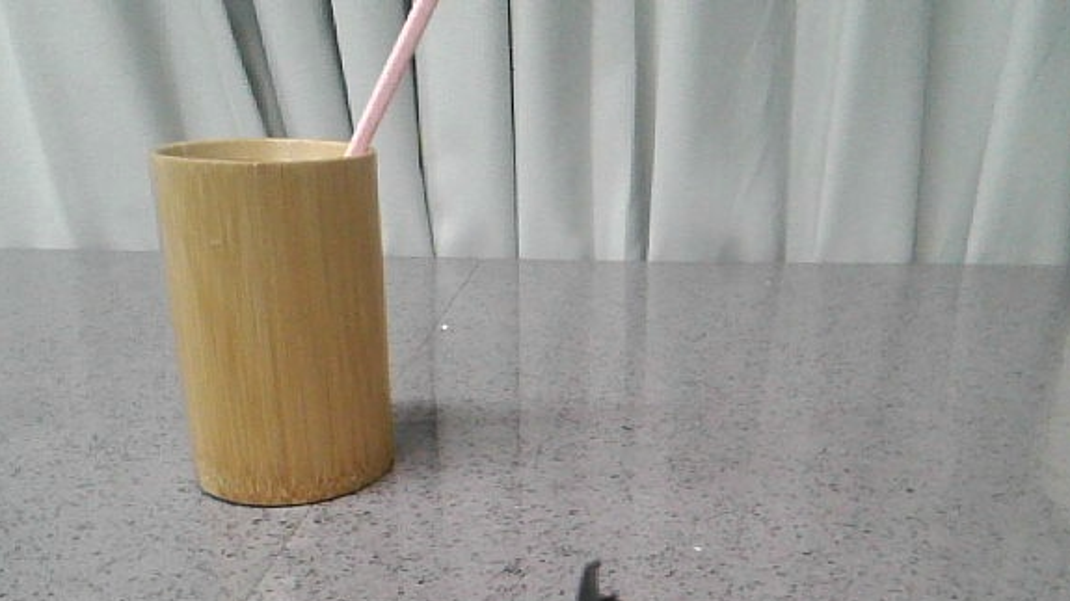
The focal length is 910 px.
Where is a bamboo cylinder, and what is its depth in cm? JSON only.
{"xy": [276, 317], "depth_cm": 33.2}
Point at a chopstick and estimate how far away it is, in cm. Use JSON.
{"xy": [395, 71], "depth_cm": 34.9}
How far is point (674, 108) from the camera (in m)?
0.71
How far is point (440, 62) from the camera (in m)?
0.72
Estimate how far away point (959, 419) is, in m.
0.44
